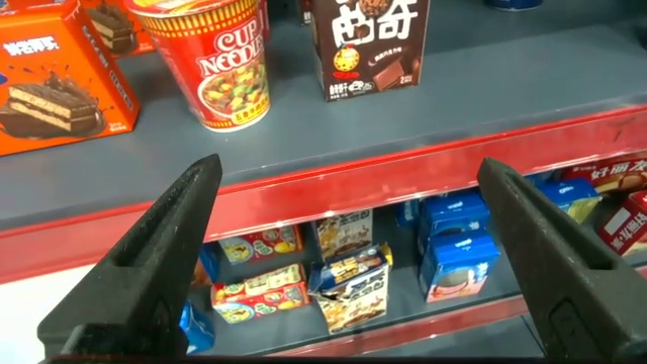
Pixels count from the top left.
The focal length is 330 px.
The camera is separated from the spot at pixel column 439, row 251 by 52 centimetres.
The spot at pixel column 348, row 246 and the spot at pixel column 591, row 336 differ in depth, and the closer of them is the spot at pixel column 591, row 336.
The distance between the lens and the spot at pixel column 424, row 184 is 26 centimetres.
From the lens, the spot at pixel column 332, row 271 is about 47 centimetres away.
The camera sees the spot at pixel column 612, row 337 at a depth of 7 centimetres.
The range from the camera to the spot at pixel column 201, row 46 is 21 centimetres.
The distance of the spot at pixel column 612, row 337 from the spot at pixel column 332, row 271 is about 42 centimetres.
